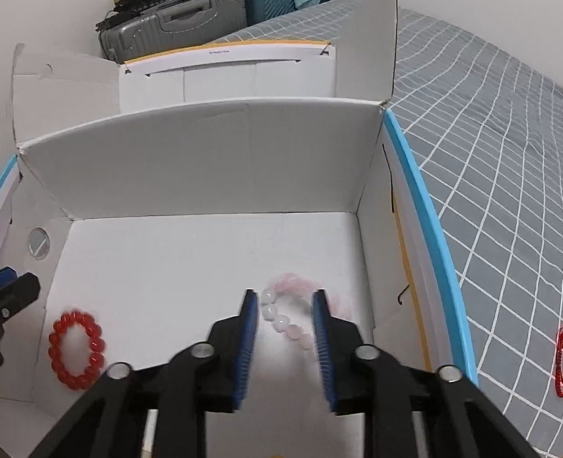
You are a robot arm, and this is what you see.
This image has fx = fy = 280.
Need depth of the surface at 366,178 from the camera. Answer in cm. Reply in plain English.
The camera is separated from the surface at 366,178 by 21.8 cm.
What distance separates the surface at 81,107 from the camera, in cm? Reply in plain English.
In camera coordinates, the surface at 81,107 has a depth of 26.8 cm.
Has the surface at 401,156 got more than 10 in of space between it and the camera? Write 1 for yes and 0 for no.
0
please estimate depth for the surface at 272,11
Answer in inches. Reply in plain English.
From where the picture was taken, the surface at 272,11 is about 29.6 in away.
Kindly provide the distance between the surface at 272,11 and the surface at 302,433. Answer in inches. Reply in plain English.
From the surface at 272,11 to the surface at 302,433 it is 42.7 in.
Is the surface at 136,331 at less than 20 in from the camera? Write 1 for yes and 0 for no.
1
